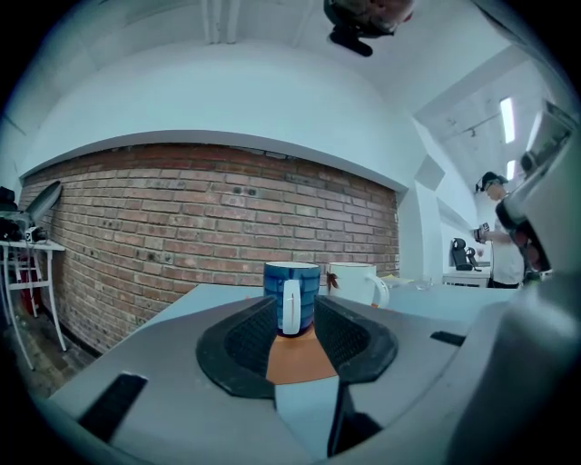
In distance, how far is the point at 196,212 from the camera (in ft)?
1.779

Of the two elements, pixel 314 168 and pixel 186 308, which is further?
pixel 314 168

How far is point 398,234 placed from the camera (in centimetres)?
88.3

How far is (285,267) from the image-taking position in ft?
0.499

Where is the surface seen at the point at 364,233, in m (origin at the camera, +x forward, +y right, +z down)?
(0.787, 0.441, 0.019)

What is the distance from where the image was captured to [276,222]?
0.643 meters

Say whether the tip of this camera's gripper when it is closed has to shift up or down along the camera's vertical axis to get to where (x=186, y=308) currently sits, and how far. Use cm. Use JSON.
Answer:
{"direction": "down", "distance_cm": 15.3}

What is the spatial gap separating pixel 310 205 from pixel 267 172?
0.919ft

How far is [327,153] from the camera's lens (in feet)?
2.034

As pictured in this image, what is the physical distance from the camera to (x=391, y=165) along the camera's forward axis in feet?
2.525

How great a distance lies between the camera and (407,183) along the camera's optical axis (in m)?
0.802

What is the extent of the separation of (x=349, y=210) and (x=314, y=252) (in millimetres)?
335

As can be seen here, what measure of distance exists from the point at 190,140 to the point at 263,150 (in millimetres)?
383

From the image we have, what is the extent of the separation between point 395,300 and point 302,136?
81.7cm

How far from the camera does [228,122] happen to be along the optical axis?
19.56 inches

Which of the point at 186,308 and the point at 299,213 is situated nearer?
the point at 186,308

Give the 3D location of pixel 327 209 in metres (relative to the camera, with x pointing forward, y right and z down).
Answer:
(0.731, 0.189, -0.118)

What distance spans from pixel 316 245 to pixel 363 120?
96.3 centimetres

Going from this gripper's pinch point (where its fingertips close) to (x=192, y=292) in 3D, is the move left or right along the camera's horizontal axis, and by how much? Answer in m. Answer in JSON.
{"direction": "left", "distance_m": 0.357}

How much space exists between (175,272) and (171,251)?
0.095 meters

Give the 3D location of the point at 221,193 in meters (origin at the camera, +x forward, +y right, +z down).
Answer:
(0.585, -0.333, -0.172)

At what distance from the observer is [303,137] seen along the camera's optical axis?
0.594m

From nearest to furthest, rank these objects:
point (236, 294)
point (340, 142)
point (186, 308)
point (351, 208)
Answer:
point (186, 308), point (236, 294), point (340, 142), point (351, 208)

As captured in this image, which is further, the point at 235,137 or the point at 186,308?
the point at 235,137

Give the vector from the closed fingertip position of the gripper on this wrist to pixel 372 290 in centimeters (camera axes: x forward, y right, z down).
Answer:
(6.0, 10.6, 3.1)

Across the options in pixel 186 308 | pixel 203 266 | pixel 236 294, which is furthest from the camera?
pixel 203 266

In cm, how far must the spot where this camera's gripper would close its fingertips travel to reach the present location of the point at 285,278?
4.2
